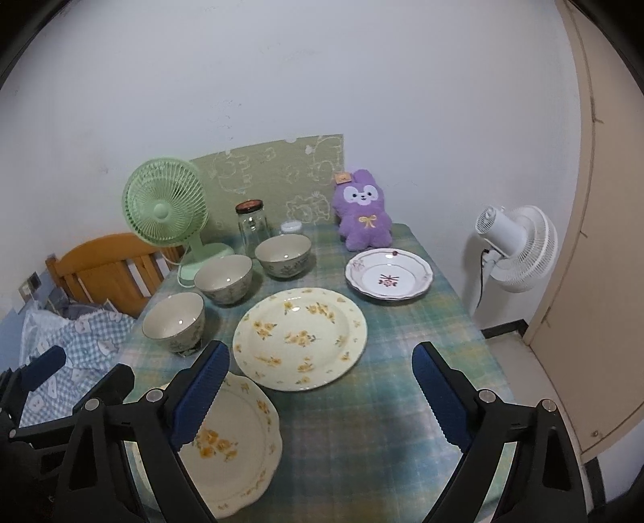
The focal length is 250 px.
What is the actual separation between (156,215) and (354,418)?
0.519 metres

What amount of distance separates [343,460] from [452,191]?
76.7 cm

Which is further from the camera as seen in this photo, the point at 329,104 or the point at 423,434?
the point at 329,104

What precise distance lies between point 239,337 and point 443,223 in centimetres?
70.7

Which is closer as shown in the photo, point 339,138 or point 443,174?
point 339,138

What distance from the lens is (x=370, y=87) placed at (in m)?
0.511

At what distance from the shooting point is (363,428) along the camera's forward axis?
260 mm

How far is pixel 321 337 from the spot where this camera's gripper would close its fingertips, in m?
0.263

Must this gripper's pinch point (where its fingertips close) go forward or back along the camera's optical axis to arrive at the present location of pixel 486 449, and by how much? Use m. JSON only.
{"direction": "back", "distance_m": 0.086}

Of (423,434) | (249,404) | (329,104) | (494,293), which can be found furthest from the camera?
(494,293)

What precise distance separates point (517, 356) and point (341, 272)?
1201mm

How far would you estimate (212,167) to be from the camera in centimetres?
61.8

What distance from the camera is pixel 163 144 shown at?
554 millimetres

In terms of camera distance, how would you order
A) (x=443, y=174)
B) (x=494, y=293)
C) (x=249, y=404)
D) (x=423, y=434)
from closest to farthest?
(x=423, y=434), (x=249, y=404), (x=443, y=174), (x=494, y=293)

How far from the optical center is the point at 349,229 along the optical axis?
1.968ft

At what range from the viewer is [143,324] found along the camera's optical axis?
1.126ft

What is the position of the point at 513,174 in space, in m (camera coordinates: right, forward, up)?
(0.688, 0.629, 0.359)

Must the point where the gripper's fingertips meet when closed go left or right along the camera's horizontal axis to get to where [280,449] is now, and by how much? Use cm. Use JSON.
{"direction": "left", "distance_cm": 4.3}

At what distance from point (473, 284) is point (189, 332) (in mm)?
1004

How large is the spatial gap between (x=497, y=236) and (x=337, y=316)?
20.82 inches

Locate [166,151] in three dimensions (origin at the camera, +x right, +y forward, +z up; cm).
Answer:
(-45.8, 56.7, 37.2)

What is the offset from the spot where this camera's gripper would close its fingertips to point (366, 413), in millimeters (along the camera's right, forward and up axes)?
(57, 148, -139)

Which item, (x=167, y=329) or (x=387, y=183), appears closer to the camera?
(x=167, y=329)

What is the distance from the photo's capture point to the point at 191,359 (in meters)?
0.370

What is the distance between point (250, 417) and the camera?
27.2cm

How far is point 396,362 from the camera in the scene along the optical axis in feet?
1.100

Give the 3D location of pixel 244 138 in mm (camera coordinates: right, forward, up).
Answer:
(-209, 582, 374)
